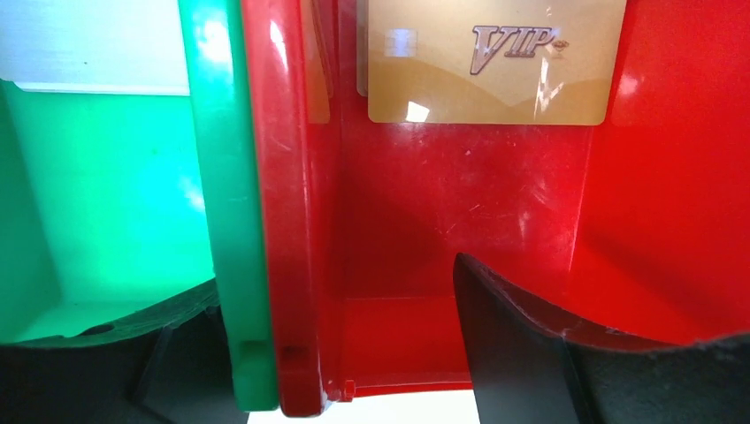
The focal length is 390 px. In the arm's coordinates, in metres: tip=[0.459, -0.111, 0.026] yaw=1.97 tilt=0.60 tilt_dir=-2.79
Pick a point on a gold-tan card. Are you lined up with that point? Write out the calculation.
Gold-tan card: at (478, 61)
Spot straight below the gripper: (368, 243)
Gap right in the image ≈ 0.041 m
Gap up in the image ≈ 0.073 m
Image right, in the arm's axes = (cos(yaw), sin(yaw)) = (cos(1.97), sin(1.97)) = (-0.389, 0.921)
Image up, in the arm's axes = (-sin(yaw), cos(yaw)) = (-0.921, -0.389)
Move = gap right * image right + gap up * image up = 0.041 * (-0.389, 0.921) + 0.073 * (-0.921, -0.389) = (-0.083, 0.009) m
New position = tip + move = (0.459, -0.111) + (-0.083, 0.009) = (0.376, -0.102) m
Length of the move = sqrt((-0.083)^2 + 0.009^2) = 0.083 m
Lined up (within 0.02 m)? 0.083 >= 0.02, so no
